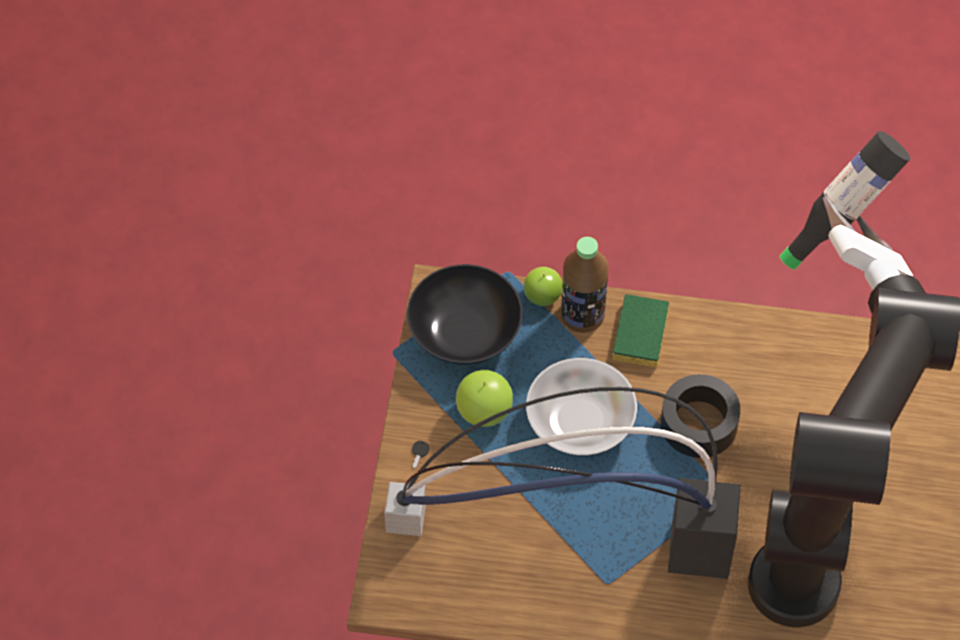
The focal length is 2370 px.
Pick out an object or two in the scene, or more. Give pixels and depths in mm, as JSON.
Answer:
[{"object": "sponge", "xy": [641, 330], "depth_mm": 3576}]

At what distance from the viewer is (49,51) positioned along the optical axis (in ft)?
15.736

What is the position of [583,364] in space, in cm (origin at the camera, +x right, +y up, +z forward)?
(15.4, -6.6, 352.8)

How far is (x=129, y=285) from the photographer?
177.31 inches

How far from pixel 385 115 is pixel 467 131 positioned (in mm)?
168

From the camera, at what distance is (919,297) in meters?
3.133

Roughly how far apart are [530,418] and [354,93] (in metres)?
1.439

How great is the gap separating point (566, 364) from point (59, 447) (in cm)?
121.0

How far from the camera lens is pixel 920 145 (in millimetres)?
4670

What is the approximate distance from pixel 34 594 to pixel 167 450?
1.175 feet

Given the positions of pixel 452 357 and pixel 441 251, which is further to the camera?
pixel 441 251

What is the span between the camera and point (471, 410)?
3.463 metres

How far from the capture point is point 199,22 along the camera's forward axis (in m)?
4.834

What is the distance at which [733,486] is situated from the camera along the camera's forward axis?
330.2 centimetres

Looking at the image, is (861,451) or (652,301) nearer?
(861,451)

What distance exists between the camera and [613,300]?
363.3cm

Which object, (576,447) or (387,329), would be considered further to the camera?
(387,329)

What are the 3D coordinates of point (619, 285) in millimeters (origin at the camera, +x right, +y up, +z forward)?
(265, 66, 4502)
